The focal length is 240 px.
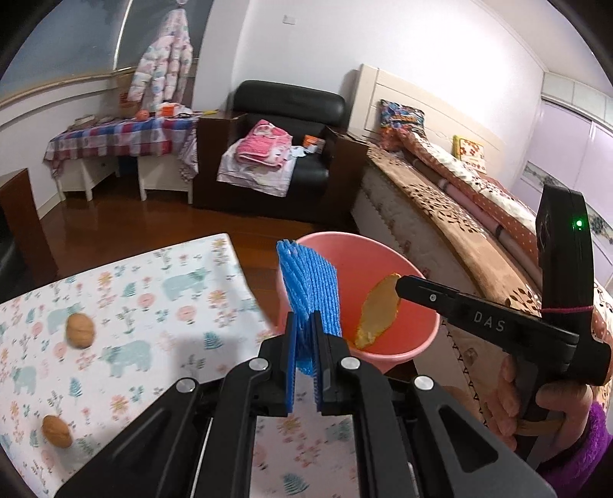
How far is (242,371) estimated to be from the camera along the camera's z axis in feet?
0.247

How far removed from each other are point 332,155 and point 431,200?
60.8cm

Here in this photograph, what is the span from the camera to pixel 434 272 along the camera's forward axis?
663mm

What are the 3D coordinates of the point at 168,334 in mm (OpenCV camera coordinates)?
(-149, 81, 218)

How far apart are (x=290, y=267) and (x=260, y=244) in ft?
3.454

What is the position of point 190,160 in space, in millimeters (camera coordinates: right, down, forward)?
(-609, -531, 1076)

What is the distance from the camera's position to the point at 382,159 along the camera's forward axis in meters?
1.141

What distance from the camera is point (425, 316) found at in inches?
11.73

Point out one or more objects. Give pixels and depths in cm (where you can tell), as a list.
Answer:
- black armchair (287, 126): 140.0 cm
- floral tablecloth (153, 306): 23.7 cm
- blue foam net sleeve (310, 290)
- checked-cloth side table (114, 138)
- pink bin (417, 344)
- bed (459, 214): 72.2 cm

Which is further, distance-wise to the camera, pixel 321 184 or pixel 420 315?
pixel 321 184

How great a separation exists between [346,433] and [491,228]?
0.861m

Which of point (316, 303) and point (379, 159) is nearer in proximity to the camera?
point (316, 303)

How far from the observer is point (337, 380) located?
7.6 cm

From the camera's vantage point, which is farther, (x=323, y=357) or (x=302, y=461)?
(x=302, y=461)

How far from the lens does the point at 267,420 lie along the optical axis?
0.178 metres

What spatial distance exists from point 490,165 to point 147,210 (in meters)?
3.035

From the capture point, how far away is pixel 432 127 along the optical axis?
1.539 meters

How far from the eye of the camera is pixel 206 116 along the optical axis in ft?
3.340
